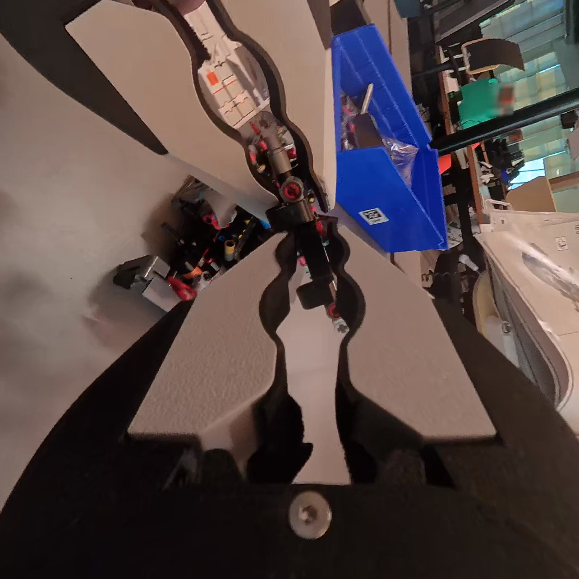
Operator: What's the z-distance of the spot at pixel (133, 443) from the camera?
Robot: 6.6 cm
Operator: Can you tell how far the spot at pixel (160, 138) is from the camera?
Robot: 11.8 cm
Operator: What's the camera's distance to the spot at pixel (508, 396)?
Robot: 6.9 cm
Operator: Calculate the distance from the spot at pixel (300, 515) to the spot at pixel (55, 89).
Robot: 26.4 cm
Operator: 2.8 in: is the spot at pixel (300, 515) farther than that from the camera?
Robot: Nope
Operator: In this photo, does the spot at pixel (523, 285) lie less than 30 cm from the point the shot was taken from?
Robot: Nope
